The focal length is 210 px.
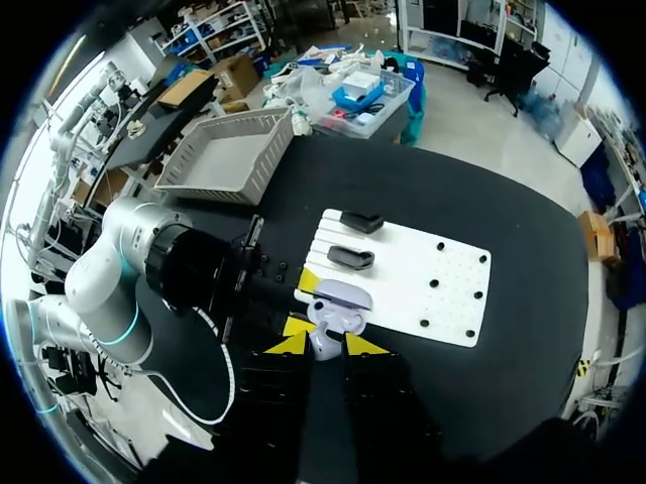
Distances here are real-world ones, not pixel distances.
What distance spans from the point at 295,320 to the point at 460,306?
9.77 inches

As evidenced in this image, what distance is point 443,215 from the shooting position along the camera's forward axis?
0.326 meters

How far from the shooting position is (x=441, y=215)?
0.327 meters

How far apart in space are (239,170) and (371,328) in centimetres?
44.1

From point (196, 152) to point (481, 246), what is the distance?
0.751m

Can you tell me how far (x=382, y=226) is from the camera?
0.301 m

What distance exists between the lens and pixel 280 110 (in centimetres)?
39.8

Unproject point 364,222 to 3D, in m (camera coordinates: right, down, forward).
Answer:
(0.056, -0.046, 0.311)

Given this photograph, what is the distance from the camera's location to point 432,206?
335 millimetres

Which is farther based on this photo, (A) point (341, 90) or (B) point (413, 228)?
(A) point (341, 90)

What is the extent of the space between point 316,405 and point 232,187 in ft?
1.543

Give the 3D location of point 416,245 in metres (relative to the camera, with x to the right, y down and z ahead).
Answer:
(0.139, -0.012, 0.312)

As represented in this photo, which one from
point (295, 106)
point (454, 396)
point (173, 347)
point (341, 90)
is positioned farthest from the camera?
point (295, 106)

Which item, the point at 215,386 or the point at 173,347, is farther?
the point at 173,347

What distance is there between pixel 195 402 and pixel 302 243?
0.408 m

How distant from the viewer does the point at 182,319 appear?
0.359 meters

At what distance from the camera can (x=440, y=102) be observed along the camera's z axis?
143.1 centimetres

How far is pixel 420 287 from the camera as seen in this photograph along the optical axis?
0.292 meters

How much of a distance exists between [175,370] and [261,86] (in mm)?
2947

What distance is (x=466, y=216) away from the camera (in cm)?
31.7

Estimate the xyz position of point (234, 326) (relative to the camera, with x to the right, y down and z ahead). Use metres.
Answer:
(-0.163, 0.129, 0.335)

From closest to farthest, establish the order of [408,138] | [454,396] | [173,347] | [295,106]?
[454,396] < [173,347] < [295,106] < [408,138]
